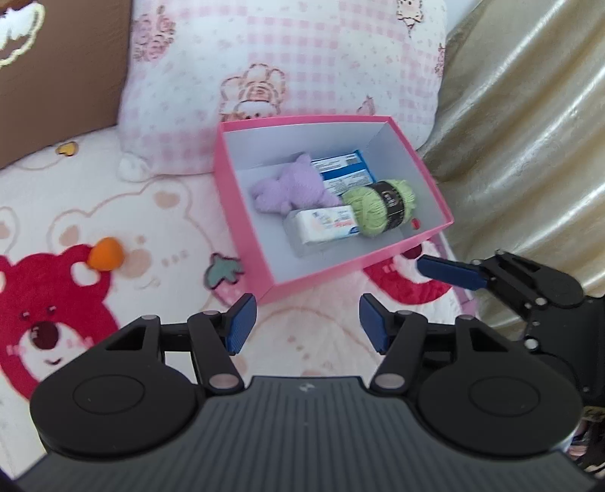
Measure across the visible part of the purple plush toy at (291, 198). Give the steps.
Physical size: about 8.8 cm
Edge pixels: (269, 212), (322, 179)
Size in pixels = sqrt((322 - 269)^2 + (212 - 179)^2) = 62 px
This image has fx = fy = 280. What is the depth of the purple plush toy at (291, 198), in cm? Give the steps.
Distance from the camera = focal length * physical size / size in pixels = 280 * 8.8 / 62 = 39.7 cm
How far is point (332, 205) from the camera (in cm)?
38.9
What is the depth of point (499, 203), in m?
0.603
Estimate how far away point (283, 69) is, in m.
0.362
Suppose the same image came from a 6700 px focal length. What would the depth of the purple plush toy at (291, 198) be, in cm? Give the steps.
Distance from the camera = focal length * physical size / size in pixels = 6700 * 8.8 / 62 = 951.0 cm
